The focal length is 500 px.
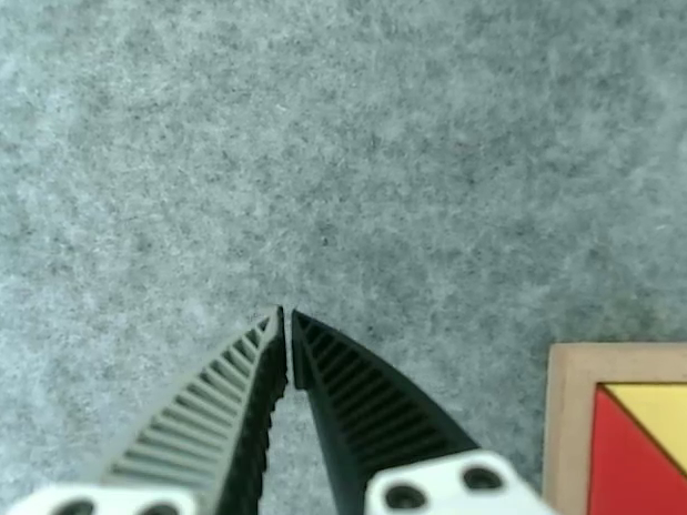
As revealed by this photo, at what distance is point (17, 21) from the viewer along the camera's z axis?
142 mm

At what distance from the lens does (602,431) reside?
0.480 ft

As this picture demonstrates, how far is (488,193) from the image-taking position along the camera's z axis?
0.493 feet

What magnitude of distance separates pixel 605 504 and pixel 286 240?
0.12 meters

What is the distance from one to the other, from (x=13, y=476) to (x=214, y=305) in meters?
0.08

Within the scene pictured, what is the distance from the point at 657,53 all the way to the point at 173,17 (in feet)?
0.47

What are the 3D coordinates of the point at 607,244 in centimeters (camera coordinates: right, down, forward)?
(8.0, -0.4, 15.3)

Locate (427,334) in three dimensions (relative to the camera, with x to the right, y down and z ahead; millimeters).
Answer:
(26, 23, 153)

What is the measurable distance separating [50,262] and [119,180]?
0.03m

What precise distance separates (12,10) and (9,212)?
0.06 meters

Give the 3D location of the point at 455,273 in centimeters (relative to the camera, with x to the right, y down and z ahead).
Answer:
(3.4, 0.5, 15.1)

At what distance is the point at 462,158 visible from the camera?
0.490 feet

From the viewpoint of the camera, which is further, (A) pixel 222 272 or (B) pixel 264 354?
(A) pixel 222 272

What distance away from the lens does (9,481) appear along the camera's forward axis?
152mm

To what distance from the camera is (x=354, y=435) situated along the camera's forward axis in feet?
0.28

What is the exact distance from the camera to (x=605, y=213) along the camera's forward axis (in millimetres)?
152

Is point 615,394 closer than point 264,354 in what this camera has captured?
No

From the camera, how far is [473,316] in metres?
0.15

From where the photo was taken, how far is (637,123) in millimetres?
151

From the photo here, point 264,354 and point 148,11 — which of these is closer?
point 264,354

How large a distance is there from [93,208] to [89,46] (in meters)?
0.05
